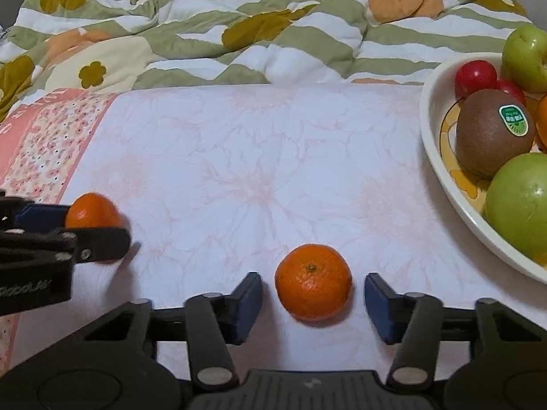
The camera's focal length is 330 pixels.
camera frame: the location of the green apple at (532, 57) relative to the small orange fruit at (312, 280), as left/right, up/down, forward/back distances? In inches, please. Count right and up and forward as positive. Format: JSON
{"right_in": 6.2, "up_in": 5.3, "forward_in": 2.1}
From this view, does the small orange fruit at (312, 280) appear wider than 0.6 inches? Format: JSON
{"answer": true}
